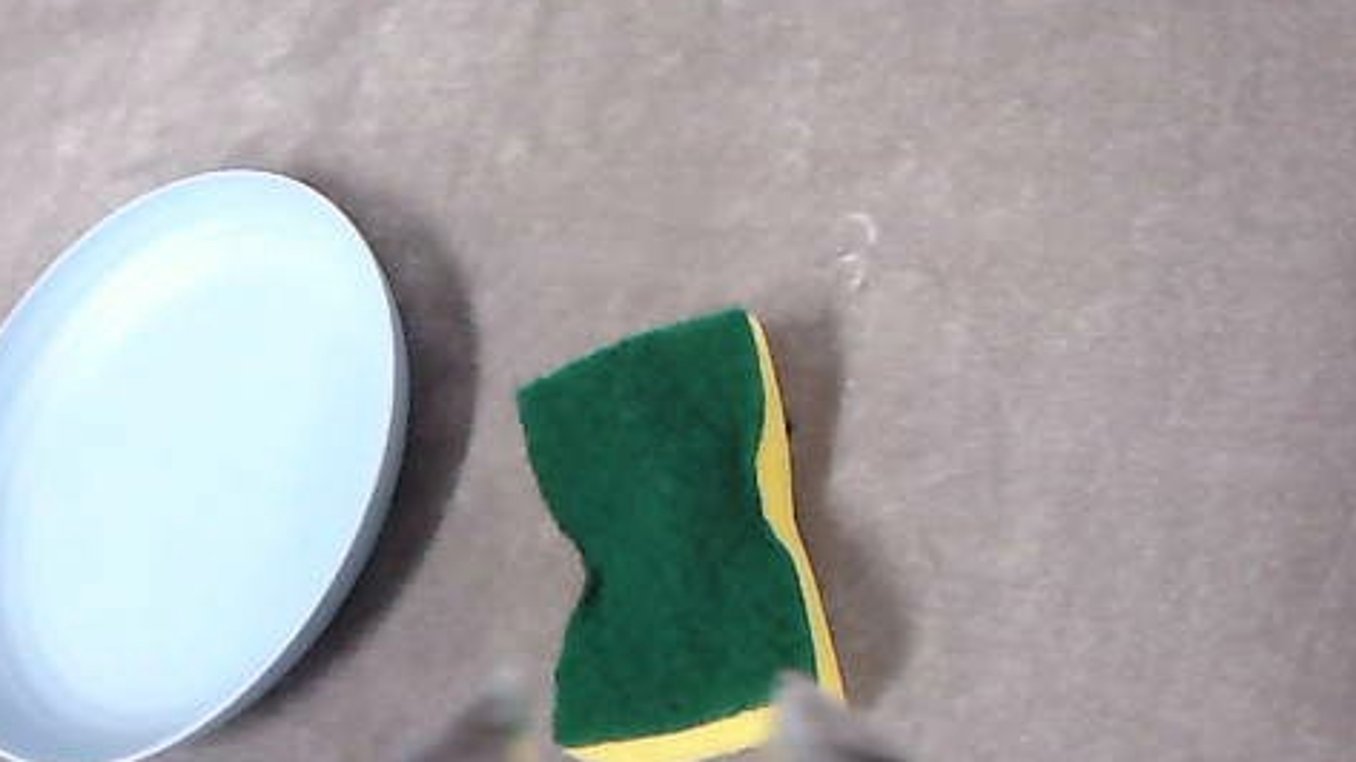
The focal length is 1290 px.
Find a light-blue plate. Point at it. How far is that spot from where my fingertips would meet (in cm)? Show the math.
Where the fingertips would meet: at (652, 715), depth ≈ 13.4 cm
Light-blue plate: at (161, 482), depth ≈ 43.1 cm
Forward = object depth − fingertip depth = 43.1 − 13.4 = 29.7 cm
Right of the fingertips ≈ -16.3 cm
Down from the fingertips ≈ -2.0 cm
Total distance = √(forward² + right² + down²) = √(29.7² + (-16.3)² + (-2.0)²) = 33.9 cm
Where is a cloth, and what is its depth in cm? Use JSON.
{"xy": [1099, 124], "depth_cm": 32.4}
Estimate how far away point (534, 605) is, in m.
0.36
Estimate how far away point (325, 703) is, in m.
0.38
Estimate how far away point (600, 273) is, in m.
0.38
